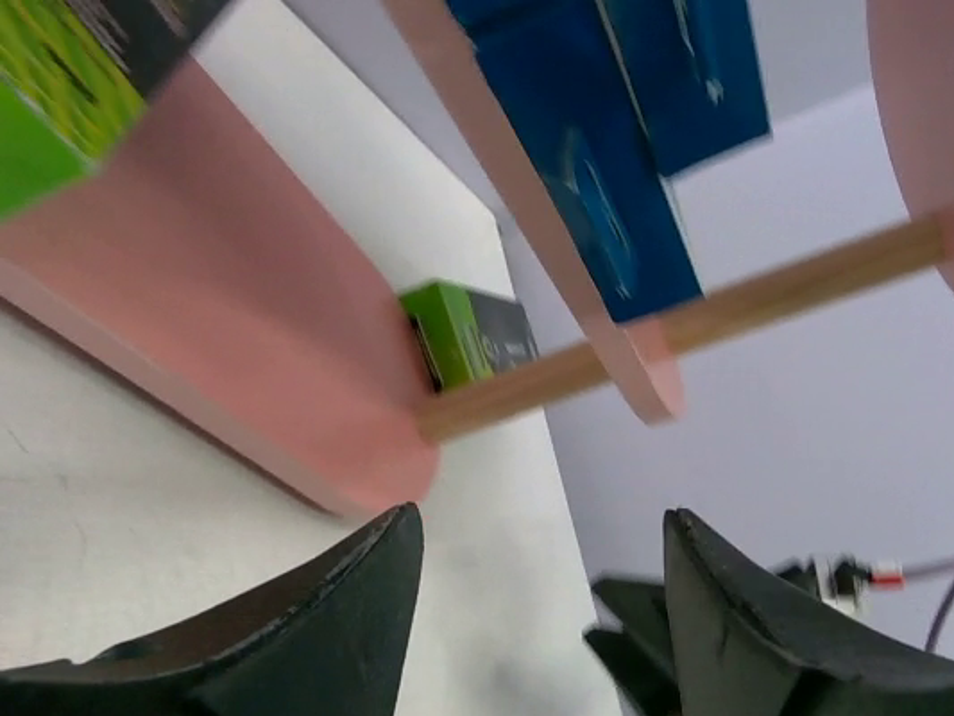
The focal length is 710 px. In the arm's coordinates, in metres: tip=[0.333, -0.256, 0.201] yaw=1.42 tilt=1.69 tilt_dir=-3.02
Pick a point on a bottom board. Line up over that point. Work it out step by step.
Bottom board: pixel (215, 340)
Where the gripper would land: left of the image
Error right in the image ≈ -0.030 m, ignoring height (the point only appears right of the landing spot because of the viewpoint)
Error up in the image ≈ 0.155 m
Image right, in the arm's axes = (cos(yaw), sin(yaw)) = (cos(1.42), sin(1.42)) = (0.150, 0.989)
Image up, in the arm's axes = (-sin(yaw), cos(yaw)) = (-0.989, 0.150)
Move = error right × image right + error up × image up = -0.030 × (0.150, 0.989) + 0.155 × (-0.989, 0.150) = (-0.158, -0.006) m
Goal = tip + move = (0.333, -0.256) + (-0.158, -0.006) = (0.175, -0.262) m
Length of the move = √((-0.158)² + (-0.006)²) = 0.158 m
Lined up before moving (within 0.02 m)? 0.158 ≥ 0.02, so no
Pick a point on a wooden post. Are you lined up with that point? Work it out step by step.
Wooden post: pixel (716, 319)
Where the gripper would land: left of the image
Error right in the image ≈ 0.095 m
Error up in the image ≈ 0.250 m
Image right, in the arm's axes = (cos(yaw), sin(yaw)) = (cos(1.42), sin(1.42)) = (0.150, 0.989)
Image up, in the arm's axes = (-sin(yaw), cos(yaw)) = (-0.989, 0.150)
Move = error right × image right + error up × image up = 0.095 × (0.150, 0.989) + 0.250 × (-0.989, 0.150) = (-0.233, 0.131) m
Goal = tip + move = (0.333, -0.256) + (-0.233, 0.131) = (0.100, -0.125) m
Length of the move = √((-0.233)² + 0.131²) = 0.267 m
Lined up (within 0.02 m)? 0.267 ≥ 0.02, so no
